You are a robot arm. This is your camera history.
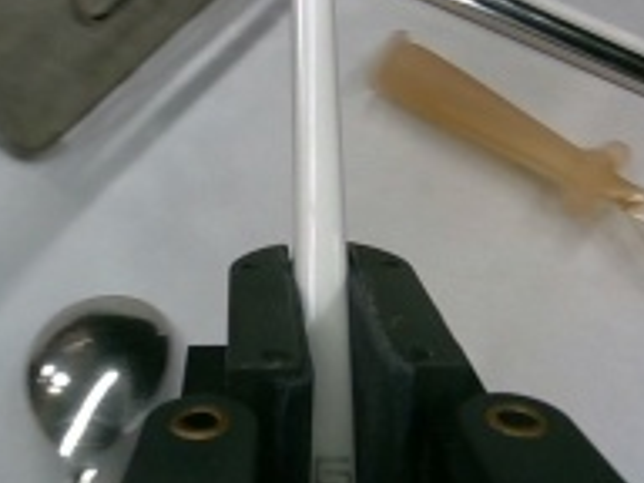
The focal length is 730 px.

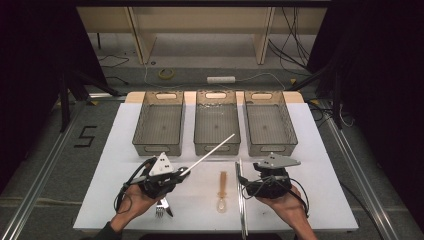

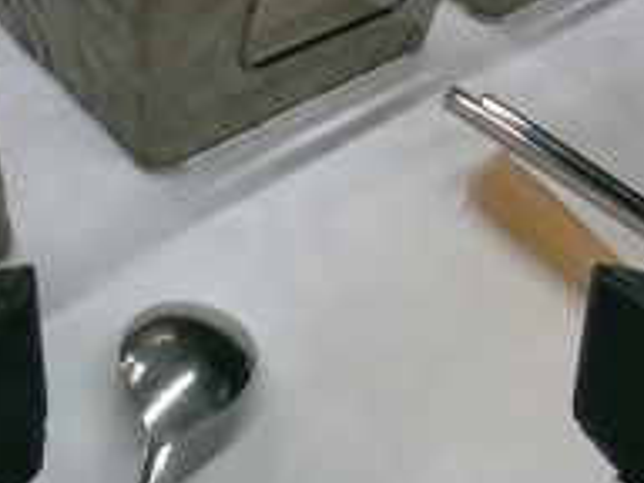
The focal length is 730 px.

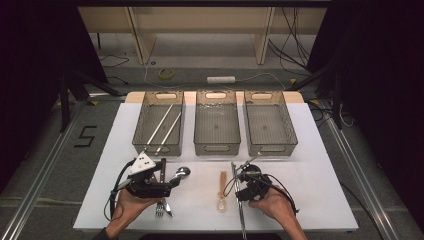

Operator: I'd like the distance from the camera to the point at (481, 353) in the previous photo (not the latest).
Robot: 9 inches.
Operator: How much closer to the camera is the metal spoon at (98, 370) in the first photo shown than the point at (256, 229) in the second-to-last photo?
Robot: 2 inches.
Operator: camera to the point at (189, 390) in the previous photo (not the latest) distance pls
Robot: 8 inches.
